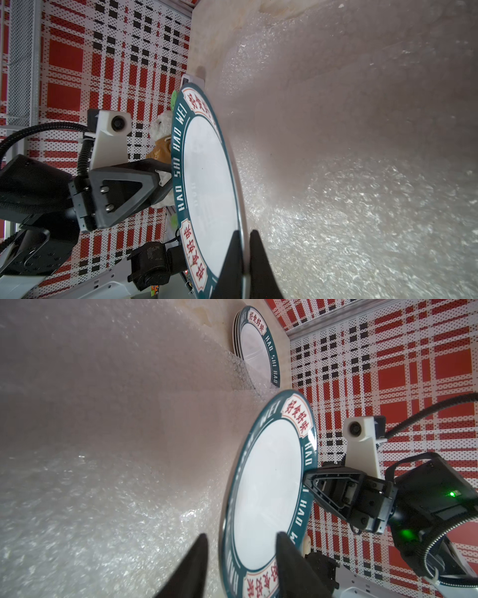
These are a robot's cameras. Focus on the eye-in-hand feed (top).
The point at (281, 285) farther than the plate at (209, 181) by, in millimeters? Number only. 69
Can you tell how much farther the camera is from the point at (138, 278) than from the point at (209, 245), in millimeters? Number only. 209
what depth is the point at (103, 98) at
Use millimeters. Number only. 573
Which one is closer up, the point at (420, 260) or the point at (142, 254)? point at (420, 260)
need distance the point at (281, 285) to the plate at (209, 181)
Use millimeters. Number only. 190
